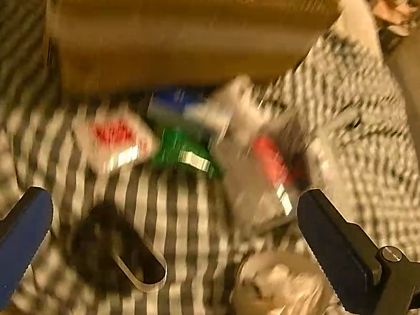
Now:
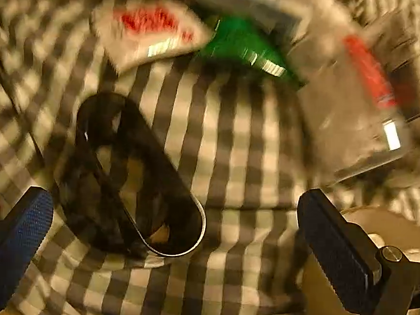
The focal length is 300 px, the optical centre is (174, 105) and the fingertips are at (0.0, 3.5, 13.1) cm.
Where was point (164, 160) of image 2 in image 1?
[134, 232]
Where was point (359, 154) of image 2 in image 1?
[264, 216]
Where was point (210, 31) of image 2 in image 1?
[158, 140]
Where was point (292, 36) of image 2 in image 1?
[215, 139]
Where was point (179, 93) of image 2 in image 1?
[139, 187]
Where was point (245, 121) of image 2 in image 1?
[184, 200]
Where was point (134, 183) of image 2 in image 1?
[117, 246]
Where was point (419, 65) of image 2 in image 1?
[315, 145]
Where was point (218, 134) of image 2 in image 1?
[167, 211]
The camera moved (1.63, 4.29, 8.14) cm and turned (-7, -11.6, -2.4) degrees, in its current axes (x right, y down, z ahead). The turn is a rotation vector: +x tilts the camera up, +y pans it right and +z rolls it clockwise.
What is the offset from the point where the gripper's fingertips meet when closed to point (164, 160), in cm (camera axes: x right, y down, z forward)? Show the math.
Match in image 1: (134, 232)
Lens distortion: too large to triangulate
Depth ≈ 14.0 cm
Right of the camera = (x - centre x) * depth / focal length = (164 - 174) * 14.0 / 300 = -0.5 cm
Down from the camera = (y - centre y) * depth / focal length = (160 - 105) * 14.0 / 300 = 2.6 cm
Offset = (right, down, depth) - fingertips = (-0.5, 2.6, 14.0) - (0.0, 3.5, 13.1) = (-0.5, -0.9, 0.9) cm
Between the fingers? maybe
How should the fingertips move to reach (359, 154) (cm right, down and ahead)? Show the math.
Match in image 1: (264, 216)
Lens distortion: too large to triangulate
Depth ≈ 13.6 cm
Right of the camera ≈ 9.9 cm
Down from the camera ≈ 2.6 cm
Offset = (right, down, depth) - fingertips = (9.9, 2.6, 13.6) - (0.0, 3.5, 13.1) = (9.9, -0.9, 0.5) cm
Between the fingers? no
